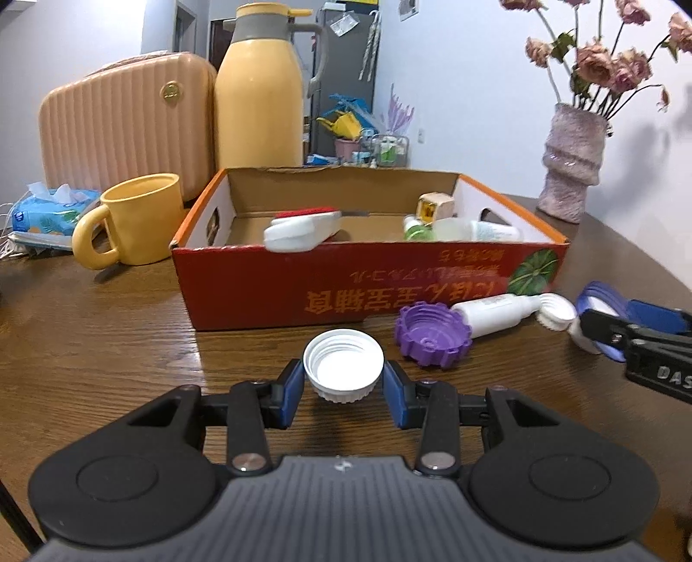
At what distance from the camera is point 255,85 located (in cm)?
36.4

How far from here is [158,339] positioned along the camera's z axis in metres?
0.211

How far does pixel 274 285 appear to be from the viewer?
0.208 m

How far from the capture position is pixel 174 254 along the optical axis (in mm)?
182

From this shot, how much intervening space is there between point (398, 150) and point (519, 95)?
1.065m

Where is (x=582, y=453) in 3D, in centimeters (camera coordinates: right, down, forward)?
(5.4, 3.7, 5.1)

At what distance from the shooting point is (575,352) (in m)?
0.226

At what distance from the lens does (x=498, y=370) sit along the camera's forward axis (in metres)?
0.210

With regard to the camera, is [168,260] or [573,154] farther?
[573,154]

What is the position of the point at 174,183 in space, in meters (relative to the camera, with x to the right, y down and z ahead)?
(-0.179, -0.109, 0.292)

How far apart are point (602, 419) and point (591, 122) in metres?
0.552

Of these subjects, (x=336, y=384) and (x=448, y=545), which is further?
(x=336, y=384)

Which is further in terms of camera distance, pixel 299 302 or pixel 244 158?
pixel 244 158

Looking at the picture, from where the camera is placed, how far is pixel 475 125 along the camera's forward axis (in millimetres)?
1190

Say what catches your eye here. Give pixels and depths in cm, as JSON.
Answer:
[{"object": "small white bottle", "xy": [498, 314], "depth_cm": 22.7}, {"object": "small wooden block", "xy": [435, 208], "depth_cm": 39.3}, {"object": "red cardboard box", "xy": [368, 285], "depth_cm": 22.3}, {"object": "purple ridged cap", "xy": [433, 335], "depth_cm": 22.1}, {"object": "white screw cap", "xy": [344, 368], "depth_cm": 15.9}, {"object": "yellow mug", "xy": [139, 221], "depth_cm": 26.8}]

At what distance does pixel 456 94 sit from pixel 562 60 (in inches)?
42.97

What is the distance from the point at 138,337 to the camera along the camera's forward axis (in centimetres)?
20.9

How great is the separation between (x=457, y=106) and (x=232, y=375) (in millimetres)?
1563
